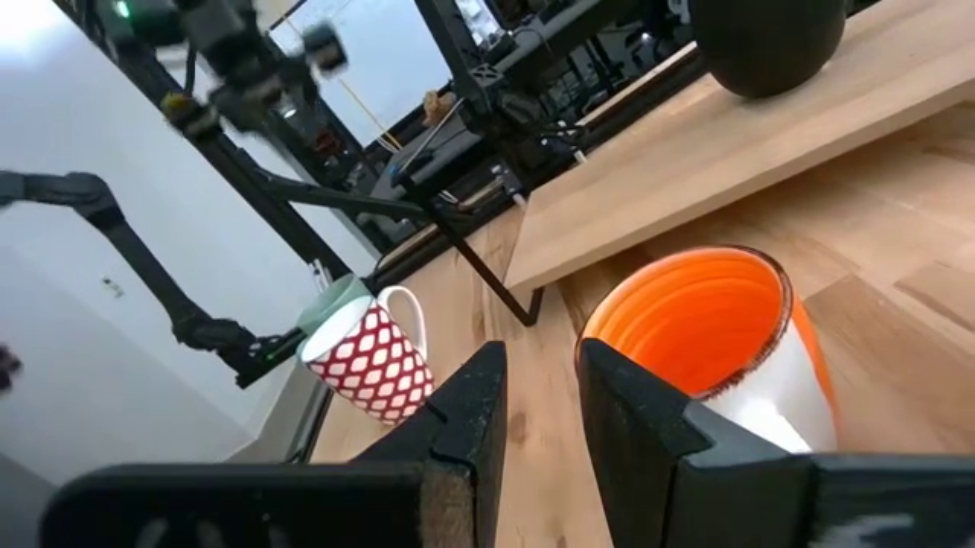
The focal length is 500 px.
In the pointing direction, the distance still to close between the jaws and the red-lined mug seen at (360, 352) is 27.2 centimeters.
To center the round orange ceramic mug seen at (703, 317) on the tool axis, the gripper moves 8.4 centimeters right and 4.2 centimeters down.
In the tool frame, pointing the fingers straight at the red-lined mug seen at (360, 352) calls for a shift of 12.7 centimeters left and 15.2 centimeters down.
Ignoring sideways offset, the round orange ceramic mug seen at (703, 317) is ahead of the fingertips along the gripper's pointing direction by 11.1 centimeters.
